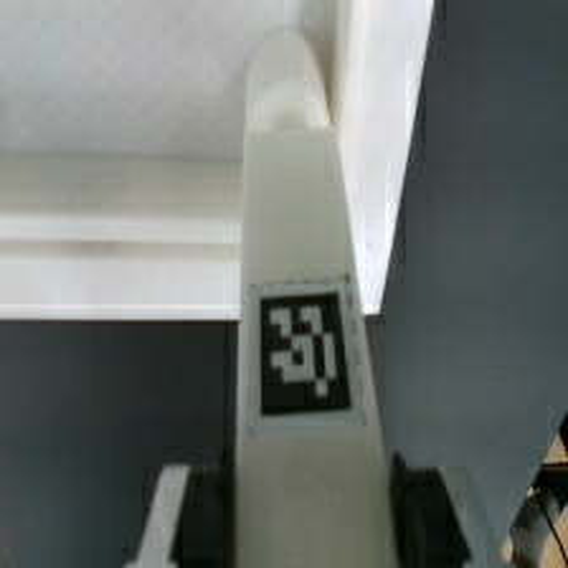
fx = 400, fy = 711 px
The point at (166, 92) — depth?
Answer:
16.8 centimetres
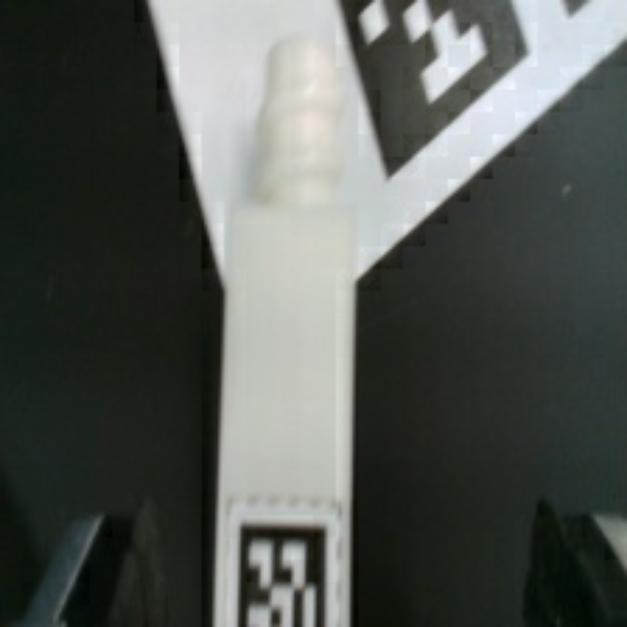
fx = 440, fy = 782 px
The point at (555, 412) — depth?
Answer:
12.5 centimetres
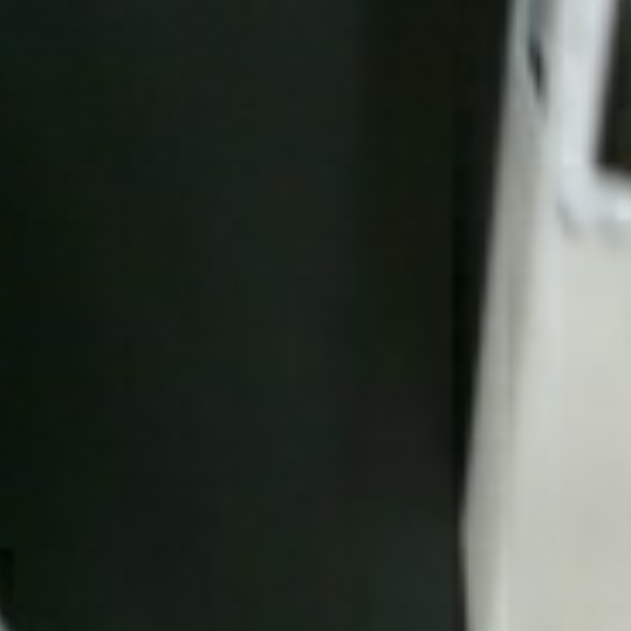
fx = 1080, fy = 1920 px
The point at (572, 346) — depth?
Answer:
11.0 centimetres
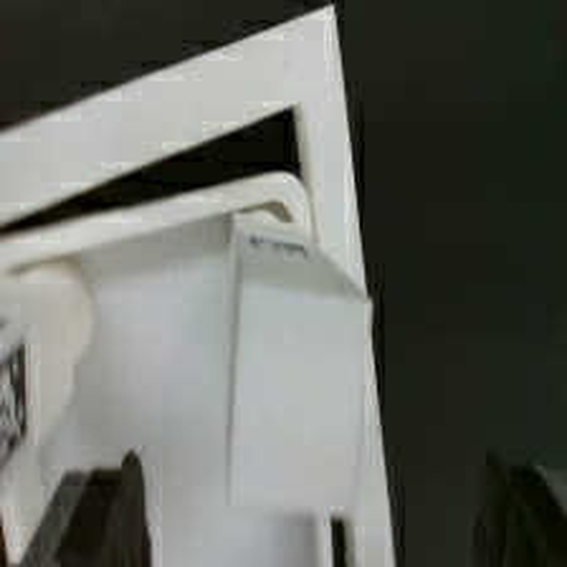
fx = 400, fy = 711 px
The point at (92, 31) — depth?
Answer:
19.5 centimetres
